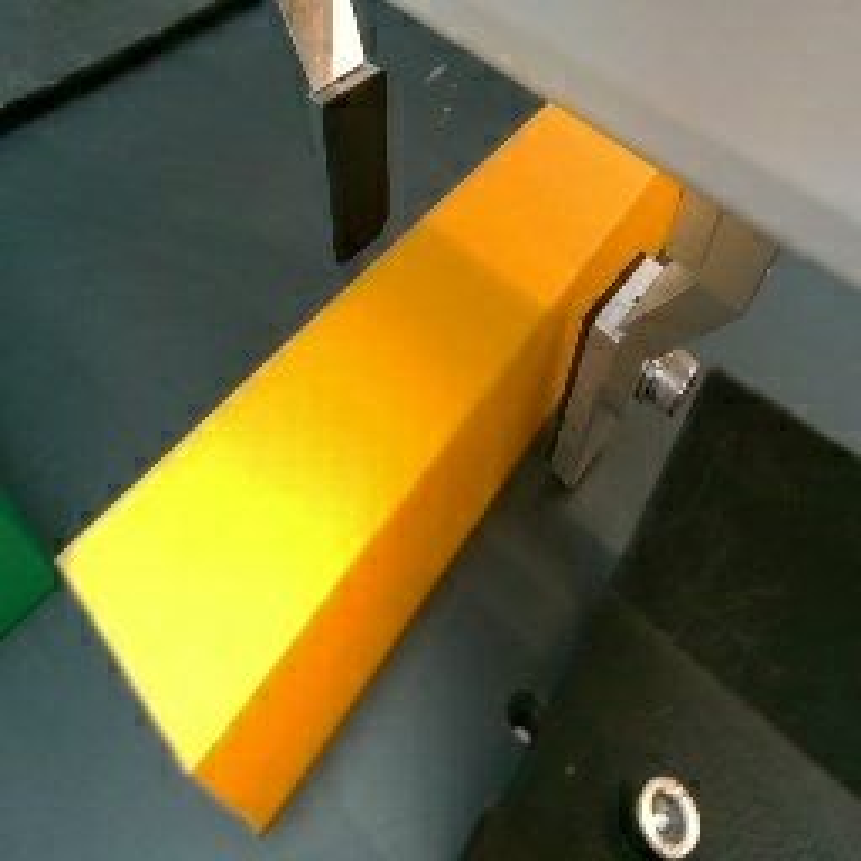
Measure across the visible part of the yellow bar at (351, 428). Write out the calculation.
Real size ≈ 5.4 cm
Endpoints: (263, 368), (479, 516)
Size in the image = √((479 - 263)² + (516 - 368)²) = 262 px
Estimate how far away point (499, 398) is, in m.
0.105
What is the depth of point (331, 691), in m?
0.095
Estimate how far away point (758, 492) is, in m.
0.097
